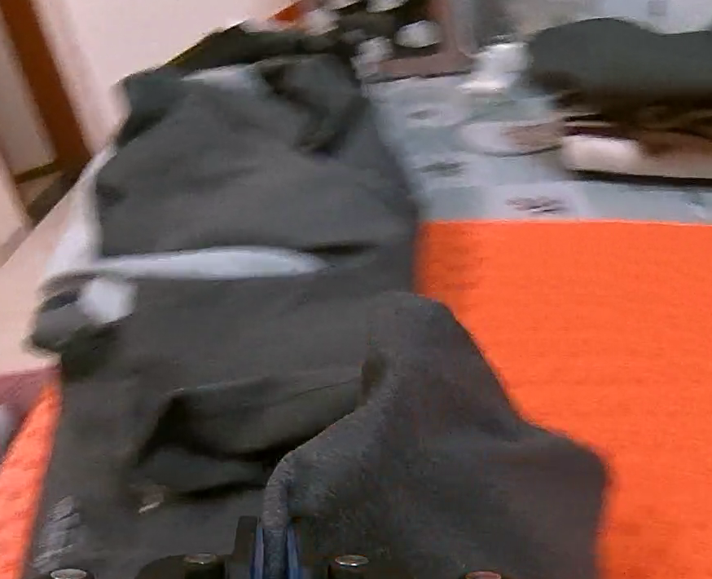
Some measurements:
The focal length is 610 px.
<question>Is the surface at (x=249, y=187) nearer the camera than the surface at (x=108, y=415), or is it the reverse? Answer in a sentence.</question>
<answer>The surface at (x=108, y=415) is closer.</answer>
<question>Give me the direct distance from the surface at (x=650, y=41) to the surface at (x=134, y=9). Answer in a sentence.</question>
<answer>They're about 1099 mm apart.</answer>
<question>What's the as-the-crow-flies distance from the surface at (x=234, y=498) to the surface at (x=31, y=181)? Answer in a sentence.</question>
<answer>That's roughly 4061 mm.</answer>
<question>Is the surface at (x=650, y=41) more than 1300 mm from where the picture was taken? Return a boolean.</question>
<answer>false</answer>
<question>In terms of distance from the camera, does the surface at (x=234, y=498) exceed the surface at (x=134, y=9)? Return a boolean.</question>
<answer>false</answer>
